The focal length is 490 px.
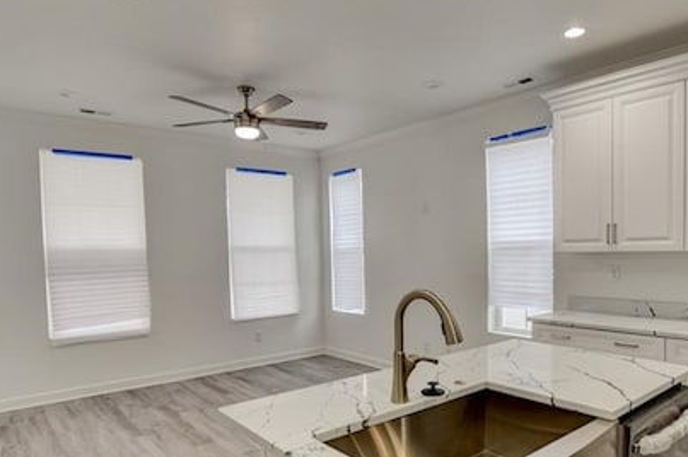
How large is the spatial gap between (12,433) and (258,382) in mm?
2069

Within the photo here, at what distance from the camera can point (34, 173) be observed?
16.2 feet

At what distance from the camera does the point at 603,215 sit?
3252 millimetres

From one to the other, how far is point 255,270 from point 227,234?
1.80 ft

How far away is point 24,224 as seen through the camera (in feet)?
16.0

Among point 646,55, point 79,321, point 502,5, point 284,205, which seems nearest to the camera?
point 502,5

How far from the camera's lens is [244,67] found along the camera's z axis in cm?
364

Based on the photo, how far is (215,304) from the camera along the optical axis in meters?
5.82

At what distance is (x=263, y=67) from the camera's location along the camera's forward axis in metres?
3.64

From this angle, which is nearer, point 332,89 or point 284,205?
point 332,89

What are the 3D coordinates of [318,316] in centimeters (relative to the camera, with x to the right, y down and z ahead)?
(-32, 121, 662)

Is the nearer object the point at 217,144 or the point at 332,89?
the point at 332,89

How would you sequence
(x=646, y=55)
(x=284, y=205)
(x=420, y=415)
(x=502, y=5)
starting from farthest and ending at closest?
(x=284, y=205) → (x=646, y=55) → (x=502, y=5) → (x=420, y=415)

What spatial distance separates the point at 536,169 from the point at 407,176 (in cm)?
161

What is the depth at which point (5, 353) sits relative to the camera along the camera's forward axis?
4721 mm

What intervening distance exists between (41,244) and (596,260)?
4.95 metres

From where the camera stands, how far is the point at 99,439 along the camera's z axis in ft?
12.6

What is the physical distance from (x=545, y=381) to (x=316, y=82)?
118 inches

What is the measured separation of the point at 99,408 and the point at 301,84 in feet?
11.2

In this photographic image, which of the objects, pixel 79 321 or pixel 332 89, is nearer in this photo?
pixel 332 89

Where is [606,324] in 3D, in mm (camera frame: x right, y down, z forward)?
(1710, 625, 2957)

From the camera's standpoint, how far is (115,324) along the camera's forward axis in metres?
5.20

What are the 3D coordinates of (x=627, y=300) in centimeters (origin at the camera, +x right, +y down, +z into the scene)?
(211, 54, 339)
